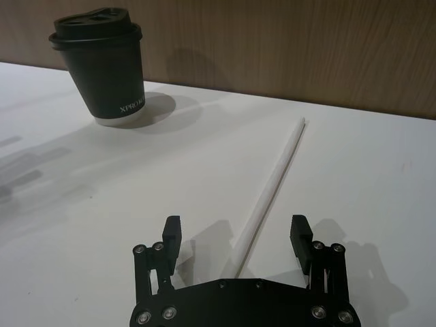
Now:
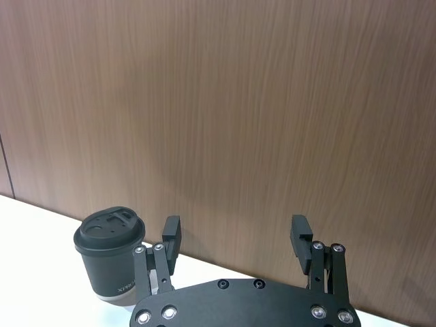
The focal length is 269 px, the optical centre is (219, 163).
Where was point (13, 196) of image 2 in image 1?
out of view
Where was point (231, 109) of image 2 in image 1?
out of view
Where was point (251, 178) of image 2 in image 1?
out of view
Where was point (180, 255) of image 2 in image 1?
[191, 88]
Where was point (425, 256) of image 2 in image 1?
out of view
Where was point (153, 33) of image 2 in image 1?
out of view
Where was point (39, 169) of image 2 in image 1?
out of view
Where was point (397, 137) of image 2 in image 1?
out of view
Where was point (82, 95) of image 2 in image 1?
out of view
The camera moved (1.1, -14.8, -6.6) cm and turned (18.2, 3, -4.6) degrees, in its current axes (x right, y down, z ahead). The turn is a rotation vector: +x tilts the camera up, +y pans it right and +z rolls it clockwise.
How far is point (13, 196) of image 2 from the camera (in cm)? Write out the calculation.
Match in image 1: out of view, so can't triangulate
Estimated depth ≈ 60.9 cm
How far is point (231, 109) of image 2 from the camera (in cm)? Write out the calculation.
Match in image 1: out of view, so can't triangulate
Estimated depth ≈ 35.5 cm
